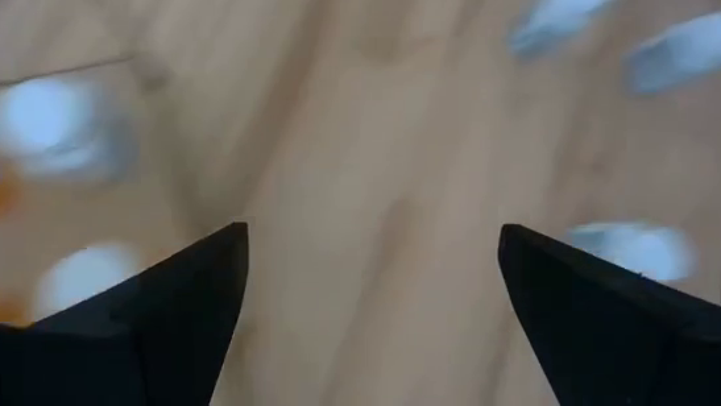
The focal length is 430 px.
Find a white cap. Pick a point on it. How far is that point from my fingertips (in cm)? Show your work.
Where the fingertips would meet: pixel (382, 247), depth ≈ 11.0 cm
White cap: pixel (40, 115), depth ≈ 21.6 cm
Forward = object depth − fingertip depth = 21.6 − 11.0 = 10.6 cm
Right of the fingertips ≈ -16.5 cm
Down from the fingertips ≈ -4.8 cm
Straight-line distance = √(forward² + right² + down²) = √(10.6² + (-16.5)² + (-4.8)²) = 20.2 cm
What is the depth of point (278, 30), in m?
0.38
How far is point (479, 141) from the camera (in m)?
0.39
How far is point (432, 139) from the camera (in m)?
0.39
